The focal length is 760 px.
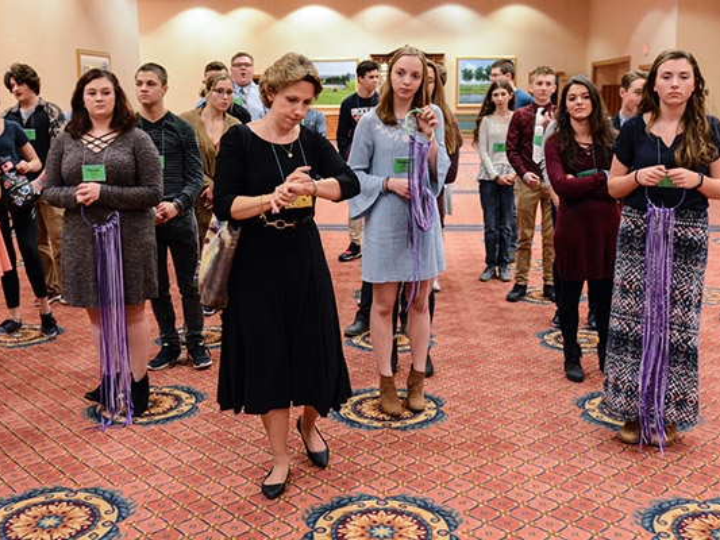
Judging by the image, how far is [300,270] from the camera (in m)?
2.84

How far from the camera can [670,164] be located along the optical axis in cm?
312

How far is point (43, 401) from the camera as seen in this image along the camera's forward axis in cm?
395

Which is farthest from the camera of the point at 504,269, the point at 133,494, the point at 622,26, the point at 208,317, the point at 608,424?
the point at 622,26

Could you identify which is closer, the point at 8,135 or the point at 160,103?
the point at 160,103

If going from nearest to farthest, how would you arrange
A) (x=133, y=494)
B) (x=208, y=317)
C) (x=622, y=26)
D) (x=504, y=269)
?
(x=133, y=494)
(x=208, y=317)
(x=504, y=269)
(x=622, y=26)

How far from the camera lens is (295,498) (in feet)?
9.62

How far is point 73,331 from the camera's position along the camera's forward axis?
5.21m

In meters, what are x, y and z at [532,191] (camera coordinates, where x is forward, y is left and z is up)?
(5.80, -1.32, 0.60)

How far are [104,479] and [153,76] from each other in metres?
2.12

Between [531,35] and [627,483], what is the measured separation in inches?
855

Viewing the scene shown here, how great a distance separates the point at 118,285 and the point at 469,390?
1880 millimetres

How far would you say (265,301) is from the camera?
2813 mm

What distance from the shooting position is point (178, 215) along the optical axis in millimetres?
4265

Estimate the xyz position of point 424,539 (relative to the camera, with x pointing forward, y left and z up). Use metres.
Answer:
(2.63, -0.22, -0.93)

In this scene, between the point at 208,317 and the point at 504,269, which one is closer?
the point at 208,317

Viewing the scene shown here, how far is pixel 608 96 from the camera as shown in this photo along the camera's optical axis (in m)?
21.0

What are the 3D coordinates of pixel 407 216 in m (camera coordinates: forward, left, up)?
(3.57, -0.22, 0.25)

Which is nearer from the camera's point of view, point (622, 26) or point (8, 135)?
point (8, 135)

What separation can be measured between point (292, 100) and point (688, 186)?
62.9 inches

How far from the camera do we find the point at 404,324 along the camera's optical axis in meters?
5.03

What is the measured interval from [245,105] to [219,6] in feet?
59.0

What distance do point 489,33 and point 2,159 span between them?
20042mm
